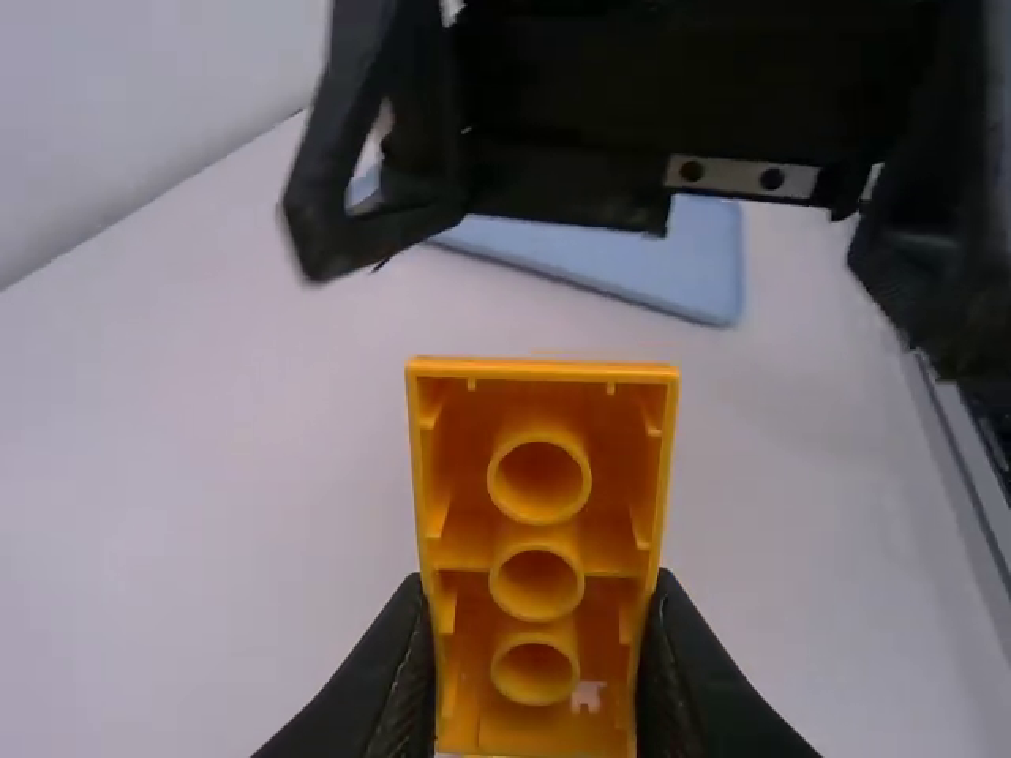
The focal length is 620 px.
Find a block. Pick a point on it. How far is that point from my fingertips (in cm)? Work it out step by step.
Where the fingertips would meet: at (522, 608), depth ≈ 9.5 cm
Block: at (541, 544), depth ≈ 8.0 cm
Ahead = object depth - fingertip depth = 8.0 - 9.5 = -1.5 cm
Right of the fingertips ≈ 0.2 cm
Down from the fingertips ≈ -1.4 cm
Distance = √(ahead² + right² + down²) = √((-1.5)² + 0.2² + (-1.4)²) = 2.1 cm
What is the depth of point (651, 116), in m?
0.14
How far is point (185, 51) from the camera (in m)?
0.55
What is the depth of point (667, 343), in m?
0.50
